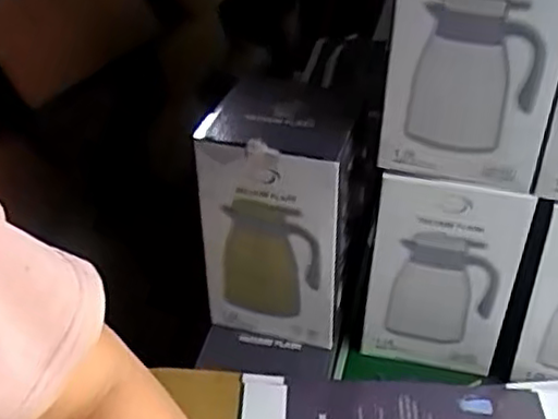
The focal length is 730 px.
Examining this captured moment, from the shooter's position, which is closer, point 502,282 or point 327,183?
point 327,183

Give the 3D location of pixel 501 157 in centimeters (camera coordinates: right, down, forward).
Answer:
(21.4, -5.0, 69.8)

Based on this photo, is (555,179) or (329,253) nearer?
(555,179)

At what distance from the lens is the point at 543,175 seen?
0.697 meters

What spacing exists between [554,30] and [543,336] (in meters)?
0.364

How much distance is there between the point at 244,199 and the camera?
78.0 centimetres

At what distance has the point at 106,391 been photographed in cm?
38.4

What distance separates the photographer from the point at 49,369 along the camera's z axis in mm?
322

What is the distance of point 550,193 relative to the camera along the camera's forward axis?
707 mm

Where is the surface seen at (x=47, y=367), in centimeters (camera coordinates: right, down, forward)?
(-10.0, 6.8, 32.2)

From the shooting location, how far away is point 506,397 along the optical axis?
784 millimetres

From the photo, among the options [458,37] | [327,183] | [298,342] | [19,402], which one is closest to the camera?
[19,402]

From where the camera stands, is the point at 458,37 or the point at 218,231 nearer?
the point at 458,37

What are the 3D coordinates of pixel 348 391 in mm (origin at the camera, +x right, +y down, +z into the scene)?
(74, 194, 787)

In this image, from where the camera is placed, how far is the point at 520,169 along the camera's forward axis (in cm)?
69.9

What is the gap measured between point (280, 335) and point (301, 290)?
0.080 meters

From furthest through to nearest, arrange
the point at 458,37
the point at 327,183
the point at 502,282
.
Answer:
the point at 502,282 > the point at 327,183 > the point at 458,37

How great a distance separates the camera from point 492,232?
744 mm

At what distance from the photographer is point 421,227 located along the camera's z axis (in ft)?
2.502

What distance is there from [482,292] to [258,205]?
0.262 m

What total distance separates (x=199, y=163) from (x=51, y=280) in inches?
18.48

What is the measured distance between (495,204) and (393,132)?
126 mm

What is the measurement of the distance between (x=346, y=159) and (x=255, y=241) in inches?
5.74
